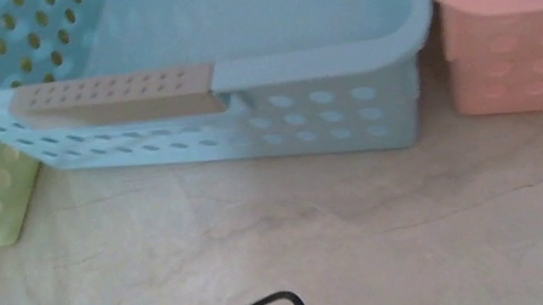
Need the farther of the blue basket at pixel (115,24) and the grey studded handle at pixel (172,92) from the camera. the blue basket
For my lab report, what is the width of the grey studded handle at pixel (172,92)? 1.7 cm
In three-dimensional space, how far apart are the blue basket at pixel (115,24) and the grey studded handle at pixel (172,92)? 17.6 cm
